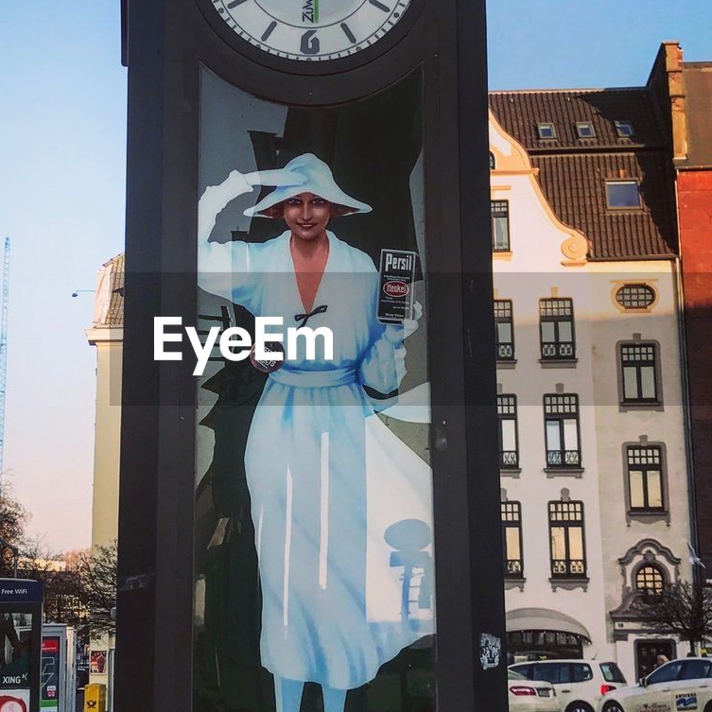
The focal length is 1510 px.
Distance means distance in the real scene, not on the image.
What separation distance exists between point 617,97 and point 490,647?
1991 inches

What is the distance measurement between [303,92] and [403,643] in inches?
114

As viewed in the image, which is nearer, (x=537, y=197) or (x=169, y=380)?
(x=169, y=380)

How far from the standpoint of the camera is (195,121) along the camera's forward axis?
790 centimetres

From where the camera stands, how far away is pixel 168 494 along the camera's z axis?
296 inches

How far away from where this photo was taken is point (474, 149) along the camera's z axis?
807 centimetres

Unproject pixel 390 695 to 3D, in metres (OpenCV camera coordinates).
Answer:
(0.17, 1.68, 7.51)

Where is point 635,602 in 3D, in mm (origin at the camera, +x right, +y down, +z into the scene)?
(9000, 7944, 49059)

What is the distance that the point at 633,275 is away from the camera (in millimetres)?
52021

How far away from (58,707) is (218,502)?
71.1 ft

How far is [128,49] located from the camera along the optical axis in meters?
8.19

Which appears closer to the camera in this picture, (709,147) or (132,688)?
(132,688)

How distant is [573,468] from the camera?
50.4 m

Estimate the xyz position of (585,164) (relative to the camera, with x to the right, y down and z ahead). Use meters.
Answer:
(8.25, -6.90, 54.48)

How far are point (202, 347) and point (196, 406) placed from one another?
301 mm

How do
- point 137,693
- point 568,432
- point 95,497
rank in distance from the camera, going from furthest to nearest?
1. point 95,497
2. point 568,432
3. point 137,693

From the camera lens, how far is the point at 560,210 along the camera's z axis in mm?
53805

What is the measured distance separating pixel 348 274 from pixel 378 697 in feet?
7.04

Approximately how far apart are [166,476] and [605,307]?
45.2 meters

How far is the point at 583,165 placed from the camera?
2144 inches

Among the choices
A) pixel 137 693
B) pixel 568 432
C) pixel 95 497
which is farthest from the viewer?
pixel 95 497

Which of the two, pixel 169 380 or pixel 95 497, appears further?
pixel 95 497

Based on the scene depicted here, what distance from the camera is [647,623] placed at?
4845cm
